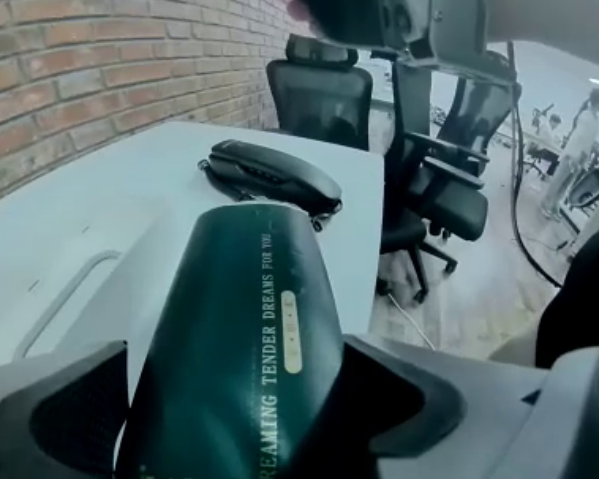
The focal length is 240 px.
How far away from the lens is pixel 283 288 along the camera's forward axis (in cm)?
10.0

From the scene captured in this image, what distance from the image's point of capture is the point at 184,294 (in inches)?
3.70

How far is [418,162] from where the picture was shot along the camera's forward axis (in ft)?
3.065

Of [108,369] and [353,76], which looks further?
[353,76]

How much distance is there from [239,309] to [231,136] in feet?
1.641

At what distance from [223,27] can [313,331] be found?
1.049m

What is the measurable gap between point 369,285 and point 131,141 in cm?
57.0

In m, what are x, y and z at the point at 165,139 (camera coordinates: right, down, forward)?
(-0.300, -0.232, 0.458)

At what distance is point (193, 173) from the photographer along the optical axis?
345mm

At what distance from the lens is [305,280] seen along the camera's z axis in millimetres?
106

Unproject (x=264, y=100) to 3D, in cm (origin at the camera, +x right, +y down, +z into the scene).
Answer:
(-16.3, -77.6, 119.7)

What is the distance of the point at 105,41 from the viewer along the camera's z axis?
0.306m

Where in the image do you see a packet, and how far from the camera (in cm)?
(237,389), 7.1 cm

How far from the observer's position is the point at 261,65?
1.042 meters

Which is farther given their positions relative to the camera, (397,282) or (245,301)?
(397,282)

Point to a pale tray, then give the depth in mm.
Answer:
[76, 286], 153 mm

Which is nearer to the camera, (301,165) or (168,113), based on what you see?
(301,165)

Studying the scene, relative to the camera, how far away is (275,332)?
87 millimetres

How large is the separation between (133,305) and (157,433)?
0.459 feet
